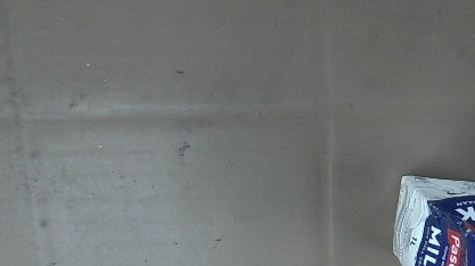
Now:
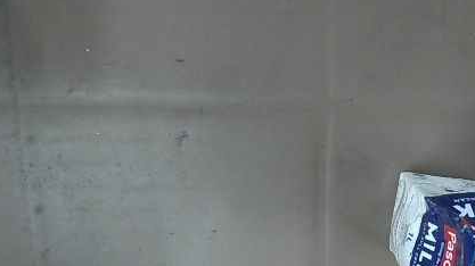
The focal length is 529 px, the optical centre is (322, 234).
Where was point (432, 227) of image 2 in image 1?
[435, 231]
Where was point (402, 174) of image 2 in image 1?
[404, 178]
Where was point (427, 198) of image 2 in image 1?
[430, 202]
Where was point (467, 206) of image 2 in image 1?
[470, 209]
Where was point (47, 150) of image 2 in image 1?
[50, 165]
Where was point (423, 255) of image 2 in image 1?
[427, 259]
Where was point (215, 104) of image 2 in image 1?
[216, 113]
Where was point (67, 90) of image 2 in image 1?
[69, 104]
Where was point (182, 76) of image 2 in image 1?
[183, 87]
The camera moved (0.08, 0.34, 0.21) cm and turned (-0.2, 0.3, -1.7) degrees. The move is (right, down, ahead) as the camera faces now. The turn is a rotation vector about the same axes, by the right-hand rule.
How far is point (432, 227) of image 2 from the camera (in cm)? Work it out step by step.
In image 1: (435, 231)
Lens distortion: small
Corrected for the turn = (435, 231) rotated by (0.2, -0.3, 1.7) degrees = (432, 232)
Parallax in y = 232 − 227 = 5 px, too small to triangulate
Estimated depth ≈ 33.0 cm
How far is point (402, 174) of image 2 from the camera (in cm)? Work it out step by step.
In image 1: (404, 178)
Lens distortion: small
Corrected for the turn = (404, 178) rotated by (0.2, -0.3, 1.7) degrees = (403, 179)
Parallax in y = 179 − 174 = 5 px, too small to triangulate
Estimated depth ≈ 43.7 cm
